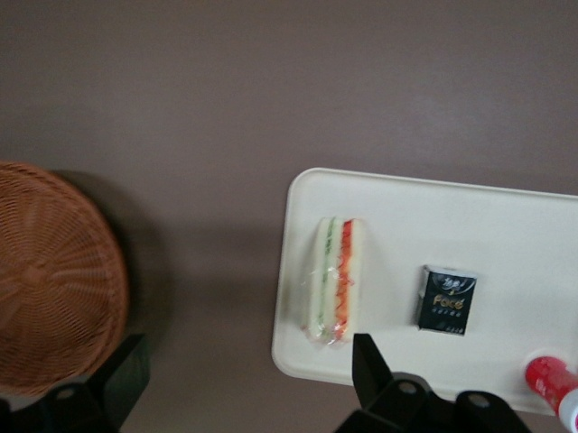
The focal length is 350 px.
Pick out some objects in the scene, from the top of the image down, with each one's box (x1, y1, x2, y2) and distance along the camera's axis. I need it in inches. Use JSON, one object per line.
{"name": "brown wicker basket", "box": [0, 162, 128, 395], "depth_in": 17.8}
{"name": "white tray", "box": [273, 169, 578, 413], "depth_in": 15.9}
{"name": "wrapped sandwich", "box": [304, 217, 365, 344], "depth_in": 15.3}
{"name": "small black box", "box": [417, 265, 477, 335], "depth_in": 15.4}
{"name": "red and white bottle", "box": [526, 356, 578, 433], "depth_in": 15.1}

